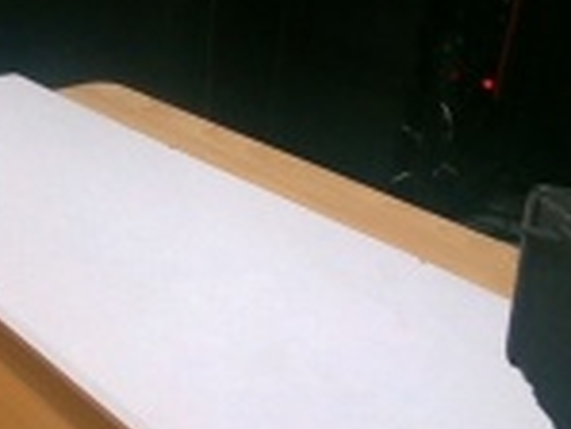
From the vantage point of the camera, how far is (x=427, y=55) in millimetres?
1981

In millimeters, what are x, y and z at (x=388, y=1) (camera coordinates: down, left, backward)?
(-414, -194, -1661)

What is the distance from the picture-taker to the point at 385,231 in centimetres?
54.8

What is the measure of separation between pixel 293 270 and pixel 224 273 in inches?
1.49

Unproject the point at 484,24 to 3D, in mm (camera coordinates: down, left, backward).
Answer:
(-467, -477, -2137)

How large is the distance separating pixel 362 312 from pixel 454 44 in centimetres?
170.7

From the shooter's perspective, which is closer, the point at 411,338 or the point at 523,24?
the point at 411,338

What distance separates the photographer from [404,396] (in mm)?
366

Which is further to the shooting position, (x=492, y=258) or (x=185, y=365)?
(x=492, y=258)

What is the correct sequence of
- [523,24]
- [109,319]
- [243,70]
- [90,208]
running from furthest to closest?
[523,24] > [243,70] > [90,208] > [109,319]

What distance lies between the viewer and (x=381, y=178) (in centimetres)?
181.9

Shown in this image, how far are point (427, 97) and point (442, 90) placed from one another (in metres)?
0.049

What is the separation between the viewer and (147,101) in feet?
2.420

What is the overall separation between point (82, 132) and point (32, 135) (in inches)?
1.46

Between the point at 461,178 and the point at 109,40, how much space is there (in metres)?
1.031

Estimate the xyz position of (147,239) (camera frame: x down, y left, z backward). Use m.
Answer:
(0.014, 0.078, -0.462)

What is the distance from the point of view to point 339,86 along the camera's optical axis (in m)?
1.764

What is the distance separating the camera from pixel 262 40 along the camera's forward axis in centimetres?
174.5

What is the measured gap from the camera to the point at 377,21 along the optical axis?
5.524ft

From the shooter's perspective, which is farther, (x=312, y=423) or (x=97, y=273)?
(x=97, y=273)

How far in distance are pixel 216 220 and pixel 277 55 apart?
52.39 inches

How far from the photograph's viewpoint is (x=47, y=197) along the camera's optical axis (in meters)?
0.491

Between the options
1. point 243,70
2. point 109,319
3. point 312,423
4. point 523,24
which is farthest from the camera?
point 523,24
